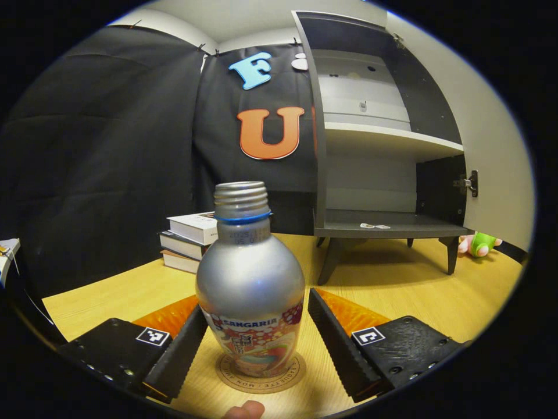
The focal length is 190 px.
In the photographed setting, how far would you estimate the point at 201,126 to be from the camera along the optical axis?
75.7 cm

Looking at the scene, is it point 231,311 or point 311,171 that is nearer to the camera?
point 231,311

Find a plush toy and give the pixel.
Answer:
(479, 244)

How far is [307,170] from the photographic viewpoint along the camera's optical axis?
0.699 meters

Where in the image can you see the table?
(418, 302)

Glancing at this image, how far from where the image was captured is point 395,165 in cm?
48.3

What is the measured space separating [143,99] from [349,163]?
0.897 m

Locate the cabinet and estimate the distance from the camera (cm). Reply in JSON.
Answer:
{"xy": [378, 145], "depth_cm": 34.5}

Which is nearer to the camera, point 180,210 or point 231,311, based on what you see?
point 231,311

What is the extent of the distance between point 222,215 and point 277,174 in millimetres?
662

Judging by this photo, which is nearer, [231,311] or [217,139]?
[231,311]

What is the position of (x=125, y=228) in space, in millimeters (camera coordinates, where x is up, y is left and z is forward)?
(-89, 611, 556)

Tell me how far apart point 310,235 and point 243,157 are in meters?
0.468

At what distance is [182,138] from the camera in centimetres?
71.5

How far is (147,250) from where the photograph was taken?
630 mm

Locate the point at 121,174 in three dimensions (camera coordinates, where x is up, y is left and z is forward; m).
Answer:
(0.161, 0.614, 0.525)

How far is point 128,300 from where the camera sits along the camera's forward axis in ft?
0.704

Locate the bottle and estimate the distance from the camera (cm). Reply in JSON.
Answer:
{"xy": [250, 291], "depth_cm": 8.2}

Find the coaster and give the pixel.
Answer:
(260, 385)

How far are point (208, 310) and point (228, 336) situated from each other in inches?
1.00

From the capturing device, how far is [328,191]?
1.776 feet

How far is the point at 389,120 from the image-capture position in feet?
1.553
